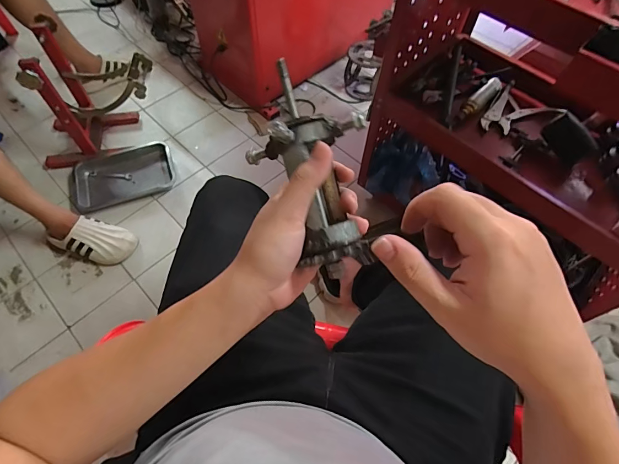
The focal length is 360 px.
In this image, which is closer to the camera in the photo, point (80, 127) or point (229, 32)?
point (80, 127)

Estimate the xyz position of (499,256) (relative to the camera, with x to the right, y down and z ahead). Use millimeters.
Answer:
(98, 13, 188)

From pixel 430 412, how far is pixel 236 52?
1236 millimetres

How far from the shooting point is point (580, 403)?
19.4 cm

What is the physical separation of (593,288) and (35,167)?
1.63 meters

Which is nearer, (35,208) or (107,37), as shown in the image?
(35,208)

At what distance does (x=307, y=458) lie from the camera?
0.934 ft

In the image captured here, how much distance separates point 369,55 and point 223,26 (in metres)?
0.51

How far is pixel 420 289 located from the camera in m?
0.20

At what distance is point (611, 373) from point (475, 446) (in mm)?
757

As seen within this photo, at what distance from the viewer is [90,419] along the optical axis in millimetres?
262

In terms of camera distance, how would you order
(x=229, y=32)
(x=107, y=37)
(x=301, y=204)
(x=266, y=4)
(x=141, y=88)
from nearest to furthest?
(x=301, y=204) < (x=141, y=88) < (x=229, y=32) < (x=266, y=4) < (x=107, y=37)

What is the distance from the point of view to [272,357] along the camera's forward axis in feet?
1.35

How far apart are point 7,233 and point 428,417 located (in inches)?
48.27

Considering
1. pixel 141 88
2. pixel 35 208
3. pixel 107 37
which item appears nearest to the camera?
pixel 35 208

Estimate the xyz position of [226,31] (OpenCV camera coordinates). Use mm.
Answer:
(-276, -663, 1185)

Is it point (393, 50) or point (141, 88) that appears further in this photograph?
point (141, 88)

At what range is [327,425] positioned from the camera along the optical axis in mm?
324

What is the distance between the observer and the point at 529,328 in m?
0.19

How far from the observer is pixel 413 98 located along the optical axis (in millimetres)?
863

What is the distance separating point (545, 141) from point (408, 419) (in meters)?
0.70

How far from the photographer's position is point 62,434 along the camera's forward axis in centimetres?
25.5

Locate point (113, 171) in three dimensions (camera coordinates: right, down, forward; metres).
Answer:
(-0.644, -0.200, 1.169)
